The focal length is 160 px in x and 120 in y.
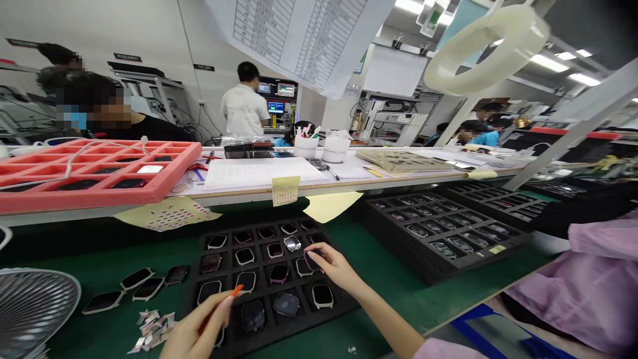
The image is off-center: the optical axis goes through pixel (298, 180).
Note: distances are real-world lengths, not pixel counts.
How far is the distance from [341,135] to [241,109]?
4.406 feet

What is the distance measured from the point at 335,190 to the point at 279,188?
0.174m

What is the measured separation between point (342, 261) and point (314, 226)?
0.225m

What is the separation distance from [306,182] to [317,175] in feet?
0.164

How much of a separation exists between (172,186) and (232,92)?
1.528m

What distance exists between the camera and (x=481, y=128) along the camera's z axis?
1610 mm

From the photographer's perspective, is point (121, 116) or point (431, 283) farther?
point (121, 116)

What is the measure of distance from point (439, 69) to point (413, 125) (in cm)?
99.9

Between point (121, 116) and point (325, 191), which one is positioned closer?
point (325, 191)

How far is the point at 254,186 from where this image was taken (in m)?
0.382

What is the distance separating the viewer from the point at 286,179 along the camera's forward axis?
355 mm

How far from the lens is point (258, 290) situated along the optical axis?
33.2 centimetres

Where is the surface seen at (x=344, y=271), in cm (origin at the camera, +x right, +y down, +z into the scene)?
(8.3, 21.9, 28.8)

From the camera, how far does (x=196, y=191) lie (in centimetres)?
33.2

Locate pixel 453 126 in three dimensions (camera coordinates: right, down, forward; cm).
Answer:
(98.8, -46.1, 100.8)

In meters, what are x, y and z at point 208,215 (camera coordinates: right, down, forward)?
(-0.219, 0.111, 0.385)

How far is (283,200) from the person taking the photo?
1.350 ft

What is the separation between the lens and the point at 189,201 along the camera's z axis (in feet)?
1.088

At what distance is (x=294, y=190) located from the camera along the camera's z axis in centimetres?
40.3

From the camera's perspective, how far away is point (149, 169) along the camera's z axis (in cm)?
34.0
